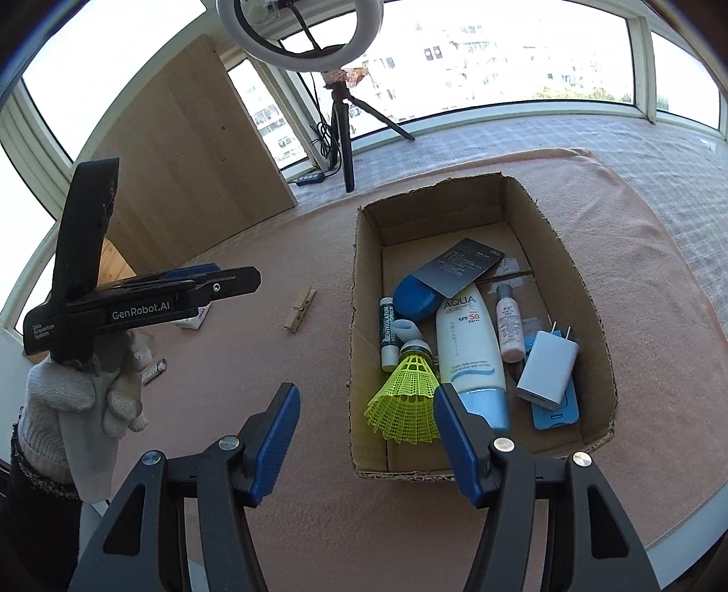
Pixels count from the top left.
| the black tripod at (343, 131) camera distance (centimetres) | 39 |
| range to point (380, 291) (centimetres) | 28 |
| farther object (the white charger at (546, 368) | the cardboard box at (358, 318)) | cardboard box |
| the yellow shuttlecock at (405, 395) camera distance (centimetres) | 17 |
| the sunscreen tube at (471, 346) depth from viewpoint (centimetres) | 19 |
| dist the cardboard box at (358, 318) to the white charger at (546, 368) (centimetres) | 14 |
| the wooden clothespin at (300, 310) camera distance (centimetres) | 32 |
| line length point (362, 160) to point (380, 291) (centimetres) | 36 |
